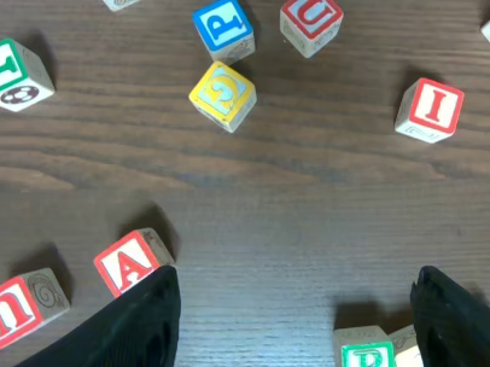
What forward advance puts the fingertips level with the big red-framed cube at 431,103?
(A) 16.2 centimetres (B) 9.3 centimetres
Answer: A
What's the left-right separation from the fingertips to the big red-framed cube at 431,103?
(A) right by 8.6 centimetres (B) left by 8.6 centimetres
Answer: A
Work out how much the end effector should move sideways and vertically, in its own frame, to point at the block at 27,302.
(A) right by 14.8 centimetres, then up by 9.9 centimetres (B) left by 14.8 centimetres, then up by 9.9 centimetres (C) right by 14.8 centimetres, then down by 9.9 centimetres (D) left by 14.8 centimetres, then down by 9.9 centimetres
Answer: D
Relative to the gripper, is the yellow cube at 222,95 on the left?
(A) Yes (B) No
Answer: A
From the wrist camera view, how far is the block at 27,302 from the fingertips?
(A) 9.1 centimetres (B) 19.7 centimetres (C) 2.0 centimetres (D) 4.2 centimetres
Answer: B
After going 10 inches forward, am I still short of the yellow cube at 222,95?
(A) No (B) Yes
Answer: A
